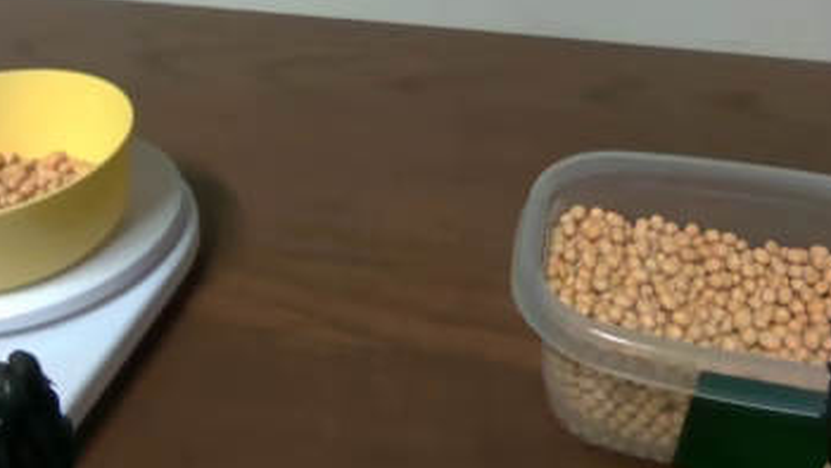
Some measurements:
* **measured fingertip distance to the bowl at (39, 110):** 33 centimeters
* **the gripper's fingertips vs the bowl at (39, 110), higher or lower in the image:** lower
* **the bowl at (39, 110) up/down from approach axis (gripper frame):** down: 7 centimeters
